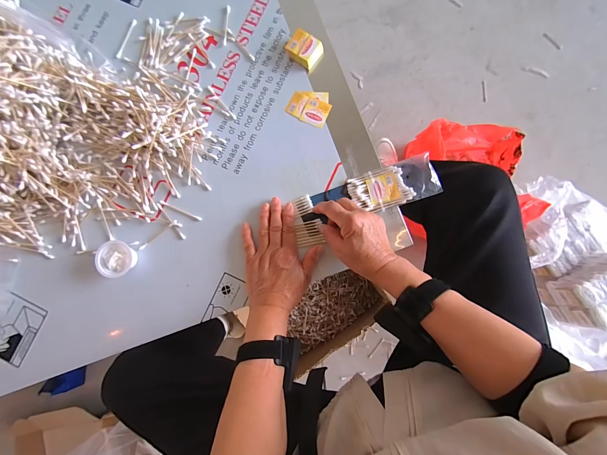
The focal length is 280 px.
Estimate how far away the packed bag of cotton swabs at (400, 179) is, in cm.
43.0
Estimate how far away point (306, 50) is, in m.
0.44
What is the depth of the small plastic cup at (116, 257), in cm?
42.7
